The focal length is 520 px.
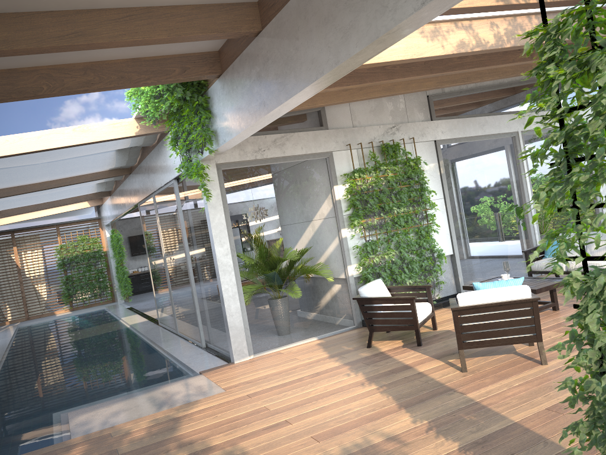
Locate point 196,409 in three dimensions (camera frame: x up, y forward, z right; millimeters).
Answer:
(-1843, 5316, -1082)

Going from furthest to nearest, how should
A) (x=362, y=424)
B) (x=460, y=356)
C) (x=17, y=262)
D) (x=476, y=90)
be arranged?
(x=17, y=262), (x=476, y=90), (x=460, y=356), (x=362, y=424)

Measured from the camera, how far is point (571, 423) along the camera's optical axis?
2.44 metres

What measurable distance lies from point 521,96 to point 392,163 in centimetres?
341

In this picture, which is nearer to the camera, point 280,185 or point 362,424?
point 362,424

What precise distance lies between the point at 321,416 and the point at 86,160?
295 inches

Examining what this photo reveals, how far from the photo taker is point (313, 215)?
7.64m

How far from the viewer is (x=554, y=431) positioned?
3568 mm

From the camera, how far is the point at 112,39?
13.4 ft

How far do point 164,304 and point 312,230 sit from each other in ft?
14.8

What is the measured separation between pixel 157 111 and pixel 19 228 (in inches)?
536

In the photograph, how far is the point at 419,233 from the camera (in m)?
8.13

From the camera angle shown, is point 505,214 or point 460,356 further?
point 505,214

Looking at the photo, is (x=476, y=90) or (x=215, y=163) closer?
(x=215, y=163)

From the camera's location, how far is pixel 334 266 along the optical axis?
7738mm

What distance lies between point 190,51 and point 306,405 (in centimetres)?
376

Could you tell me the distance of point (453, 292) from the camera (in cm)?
876

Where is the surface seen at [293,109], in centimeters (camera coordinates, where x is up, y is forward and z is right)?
(158, 704, -12)

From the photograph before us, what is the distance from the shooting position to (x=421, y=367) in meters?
5.45

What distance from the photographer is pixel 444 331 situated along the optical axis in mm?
6741

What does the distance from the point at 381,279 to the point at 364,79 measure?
2.90 metres

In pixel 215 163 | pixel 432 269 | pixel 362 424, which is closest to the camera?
pixel 362 424

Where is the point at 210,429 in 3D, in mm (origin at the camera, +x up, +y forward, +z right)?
(-1807, 4706, -831)
